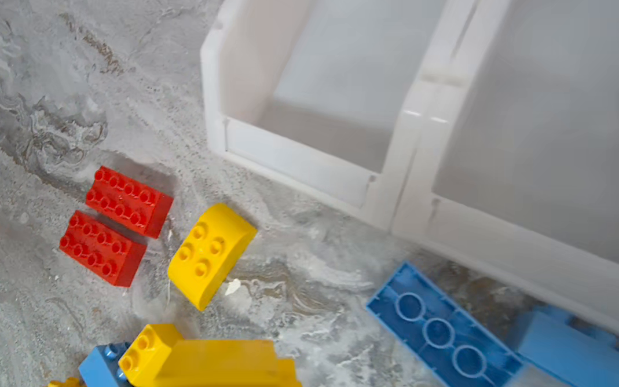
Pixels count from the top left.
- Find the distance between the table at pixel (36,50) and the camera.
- The camera is 14.0 inches from the table at pixel (36,50).
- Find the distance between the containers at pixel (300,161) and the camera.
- The camera is 8.6 inches from the containers at pixel (300,161).
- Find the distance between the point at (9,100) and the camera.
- The camera is 13.7 inches from the point at (9,100).
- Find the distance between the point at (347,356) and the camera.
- The camera is 9.0 inches from the point at (347,356).
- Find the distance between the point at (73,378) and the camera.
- The camera is 10.0 inches from the point at (73,378).
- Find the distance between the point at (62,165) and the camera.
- The camera is 12.2 inches from the point at (62,165).
